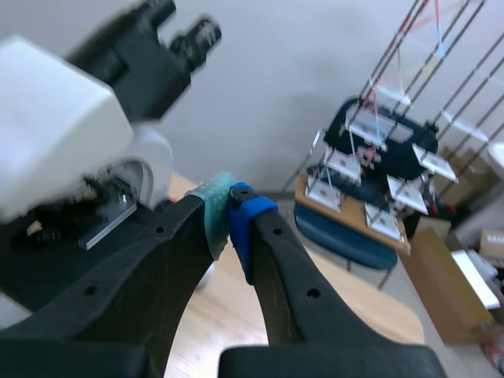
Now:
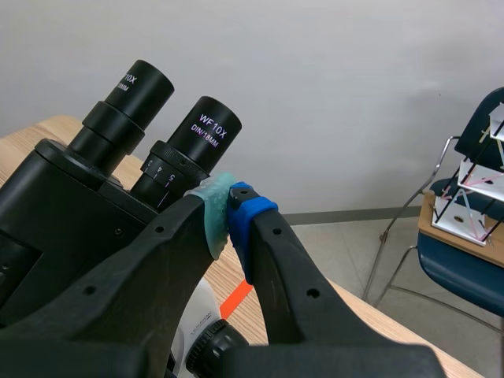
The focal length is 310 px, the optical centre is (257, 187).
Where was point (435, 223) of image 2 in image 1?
[307, 195]
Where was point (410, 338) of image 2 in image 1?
hidden
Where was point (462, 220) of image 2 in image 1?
[325, 194]
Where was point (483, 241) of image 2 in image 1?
[338, 209]
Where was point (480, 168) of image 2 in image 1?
[338, 152]
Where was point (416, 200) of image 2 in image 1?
[293, 186]
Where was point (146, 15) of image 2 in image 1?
out of view
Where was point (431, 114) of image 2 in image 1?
[308, 113]
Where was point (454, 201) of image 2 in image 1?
[321, 179]
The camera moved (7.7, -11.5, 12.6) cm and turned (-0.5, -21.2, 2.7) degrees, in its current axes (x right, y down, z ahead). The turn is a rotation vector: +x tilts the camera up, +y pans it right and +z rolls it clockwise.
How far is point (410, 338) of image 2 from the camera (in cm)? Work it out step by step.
Match in image 1: hidden, so can't triangulate
Depth ≈ 43.9 cm
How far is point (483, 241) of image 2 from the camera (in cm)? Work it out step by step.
Match in image 1: (338, 209)
Lens distortion: too large to triangulate
Depth ≈ 92.3 cm
